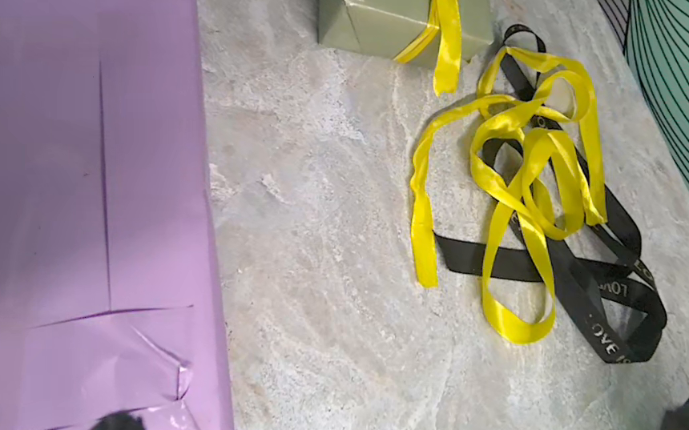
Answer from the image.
the spot at pixel 280,214 depth value - 37.9 centimeters
the spot at pixel 561,372 distance from lens - 45.6 centimeters
the spot at pixel 229,113 distance from viewpoint - 37.6 centimeters
the spot at pixel 32,281 depth value - 20.2 centimeters
point-to-point distance the spot at pixel 32,281–the spot at pixel 229,113 - 19.7 centimeters
